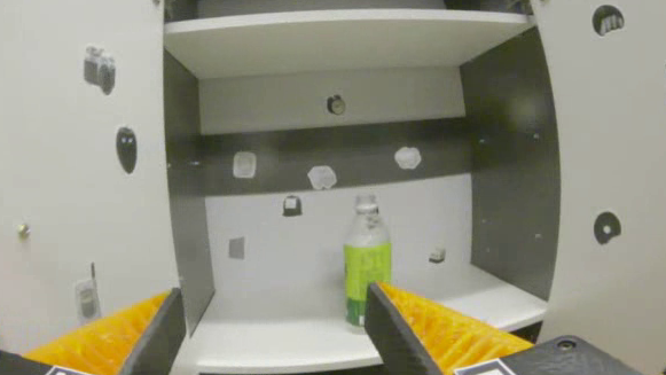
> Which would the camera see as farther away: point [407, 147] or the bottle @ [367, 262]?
That would be point [407, 147].
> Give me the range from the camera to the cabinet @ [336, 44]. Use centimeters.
Depth: 46.0 cm.
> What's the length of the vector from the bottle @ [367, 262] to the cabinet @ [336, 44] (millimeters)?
Estimated: 324 mm.
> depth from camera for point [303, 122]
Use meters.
Roughly 0.604 m.
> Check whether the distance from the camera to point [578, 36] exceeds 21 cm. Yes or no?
Yes.
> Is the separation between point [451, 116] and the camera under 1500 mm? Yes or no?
Yes.
